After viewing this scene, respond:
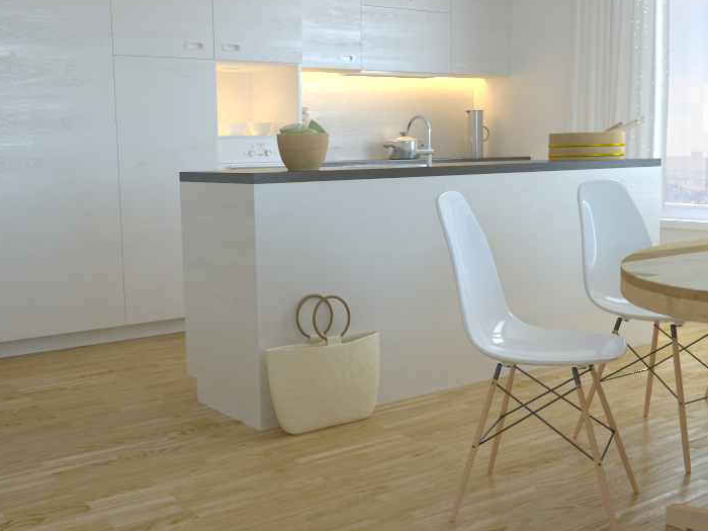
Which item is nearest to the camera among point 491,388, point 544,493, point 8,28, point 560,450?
point 491,388

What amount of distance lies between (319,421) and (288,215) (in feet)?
2.50

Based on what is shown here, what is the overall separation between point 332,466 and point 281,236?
0.86 metres

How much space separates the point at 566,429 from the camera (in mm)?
3293

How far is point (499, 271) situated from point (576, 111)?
8.62ft

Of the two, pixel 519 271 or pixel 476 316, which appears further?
pixel 519 271

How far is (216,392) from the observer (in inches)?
140

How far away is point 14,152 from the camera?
14.5ft

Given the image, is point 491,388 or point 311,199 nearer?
point 491,388

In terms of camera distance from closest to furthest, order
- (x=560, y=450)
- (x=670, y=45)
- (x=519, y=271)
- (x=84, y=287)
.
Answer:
1. (x=560, y=450)
2. (x=519, y=271)
3. (x=84, y=287)
4. (x=670, y=45)

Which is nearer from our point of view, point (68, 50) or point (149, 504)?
point (149, 504)

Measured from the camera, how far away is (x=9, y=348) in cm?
457

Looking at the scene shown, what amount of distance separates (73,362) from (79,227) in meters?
0.72

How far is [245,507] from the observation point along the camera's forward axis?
2597 mm

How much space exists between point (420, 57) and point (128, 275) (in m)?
2.62

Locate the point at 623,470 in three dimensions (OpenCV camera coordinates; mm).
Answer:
(850, 648, 2869)

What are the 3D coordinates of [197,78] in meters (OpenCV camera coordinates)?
(-0.88, -1.05, 4.97)

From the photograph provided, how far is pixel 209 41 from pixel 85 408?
2.31 meters

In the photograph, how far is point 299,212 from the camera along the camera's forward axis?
10.9 feet

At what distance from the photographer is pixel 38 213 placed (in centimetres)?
451

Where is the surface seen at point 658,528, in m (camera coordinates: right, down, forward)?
(0.82, 0.70, 2.44)

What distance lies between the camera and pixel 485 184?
153 inches

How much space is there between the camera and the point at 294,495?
269 centimetres
